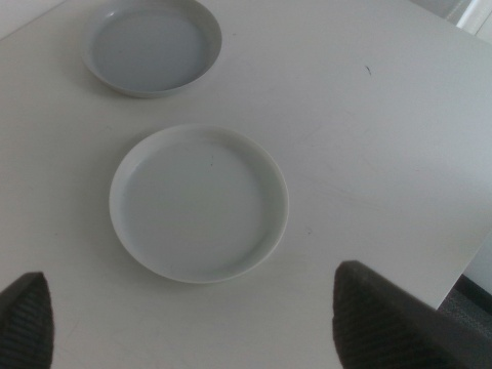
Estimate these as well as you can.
In the pointing direction, the distance still to close between the jaws and the white bowl @ <199, 201> is 14in.
